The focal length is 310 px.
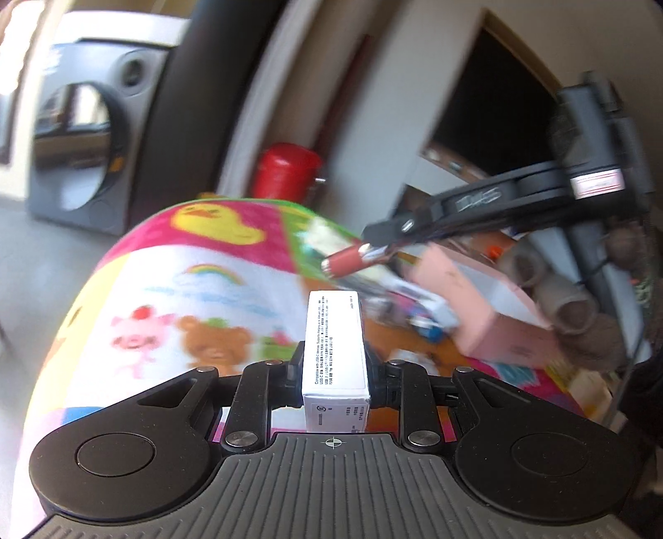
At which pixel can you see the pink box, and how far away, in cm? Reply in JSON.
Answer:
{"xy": [497, 324], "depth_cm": 33.4}

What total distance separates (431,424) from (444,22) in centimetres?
209.5

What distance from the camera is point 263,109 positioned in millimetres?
1045

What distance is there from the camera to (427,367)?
0.300 m

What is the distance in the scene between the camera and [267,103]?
3.407 feet

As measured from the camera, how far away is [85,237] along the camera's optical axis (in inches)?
40.44

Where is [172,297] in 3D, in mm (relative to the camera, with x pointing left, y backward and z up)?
(129, -228, -20)

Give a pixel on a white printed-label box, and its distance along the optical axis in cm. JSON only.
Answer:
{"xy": [335, 344], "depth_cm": 11.3}

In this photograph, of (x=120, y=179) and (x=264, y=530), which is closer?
(x=264, y=530)

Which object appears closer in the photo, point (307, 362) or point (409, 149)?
point (307, 362)

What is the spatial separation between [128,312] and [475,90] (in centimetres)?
221.0

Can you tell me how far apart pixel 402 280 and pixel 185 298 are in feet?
0.888

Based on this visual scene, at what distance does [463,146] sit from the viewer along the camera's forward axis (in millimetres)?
1892

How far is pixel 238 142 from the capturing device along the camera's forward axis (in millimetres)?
1090

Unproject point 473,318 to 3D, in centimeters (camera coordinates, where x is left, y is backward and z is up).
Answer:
(-17.5, -35.5, -5.6)

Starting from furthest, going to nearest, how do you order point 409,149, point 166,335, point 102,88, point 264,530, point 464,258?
point 409,149
point 102,88
point 464,258
point 166,335
point 264,530

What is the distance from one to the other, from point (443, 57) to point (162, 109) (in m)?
1.567

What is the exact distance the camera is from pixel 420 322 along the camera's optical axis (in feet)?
1.093

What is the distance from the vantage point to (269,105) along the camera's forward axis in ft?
3.425
